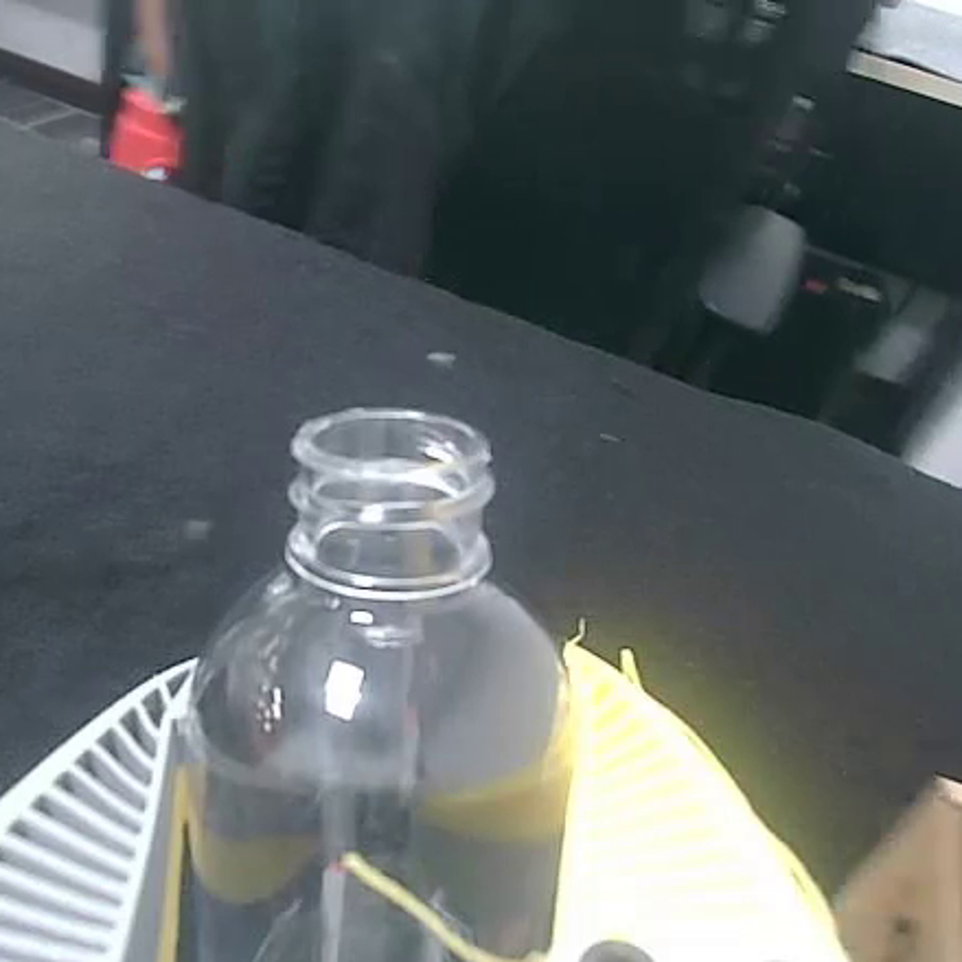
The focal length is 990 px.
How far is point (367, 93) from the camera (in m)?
0.563
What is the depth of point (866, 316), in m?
1.396
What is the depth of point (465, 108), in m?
0.555
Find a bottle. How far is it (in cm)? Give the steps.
Position in the image: (378, 728)
Edge pixels: (182, 730), (568, 730)
Size in pixels = 568 - 182 = 386 px
True size ≈ 4.2 cm
Distance from the camera = focal length · true size / size in pixels = 990 · 4.2 / 386 = 10.8 cm
